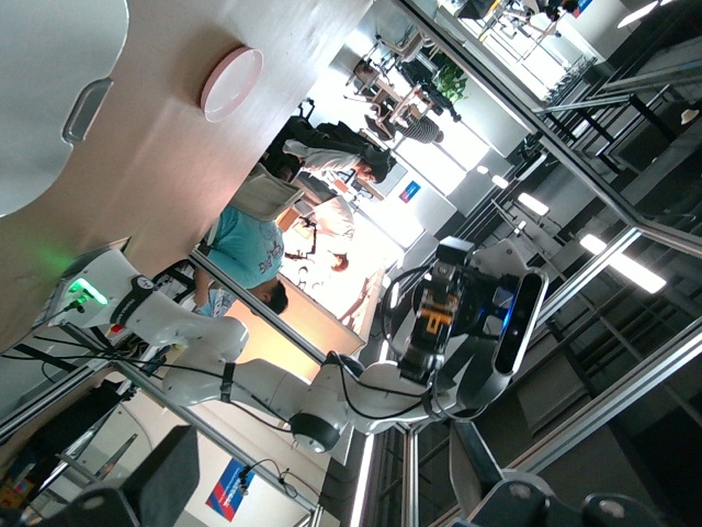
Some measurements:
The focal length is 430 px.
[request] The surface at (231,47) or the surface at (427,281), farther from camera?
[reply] The surface at (231,47)
